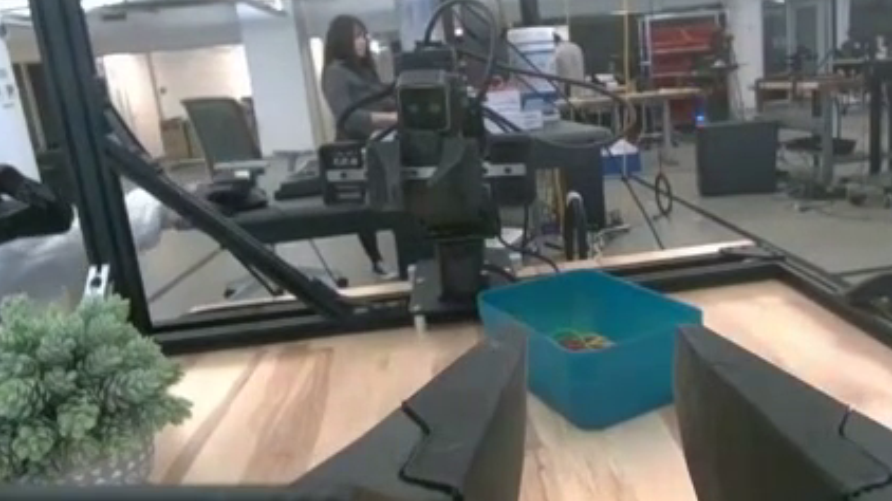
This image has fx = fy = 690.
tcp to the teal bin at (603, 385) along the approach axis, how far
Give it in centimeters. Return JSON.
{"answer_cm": 34.2}
